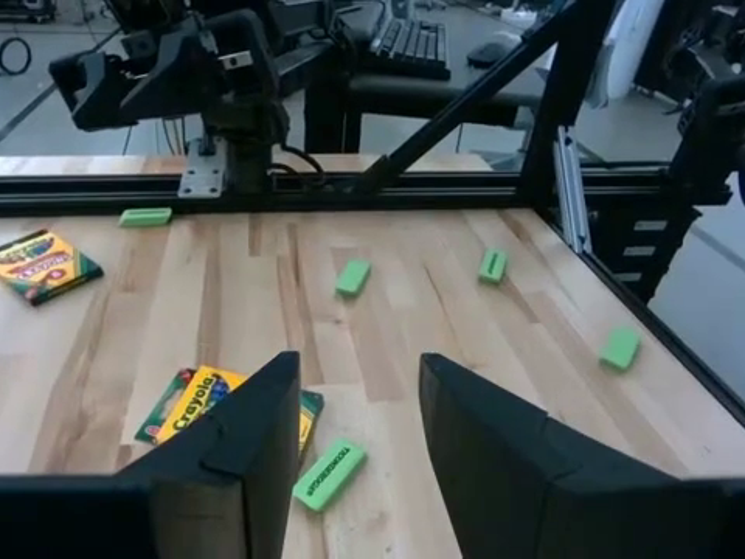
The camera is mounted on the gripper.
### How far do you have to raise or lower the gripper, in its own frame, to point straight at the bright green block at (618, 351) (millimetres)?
The up/down move of the end effector in its own frame that lines it up with the bright green block at (618, 351) is 140 mm down.

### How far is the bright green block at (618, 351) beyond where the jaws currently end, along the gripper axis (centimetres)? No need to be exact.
The bright green block at (618, 351) is 28 cm ahead.

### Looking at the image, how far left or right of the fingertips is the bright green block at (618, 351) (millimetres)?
243 mm right.

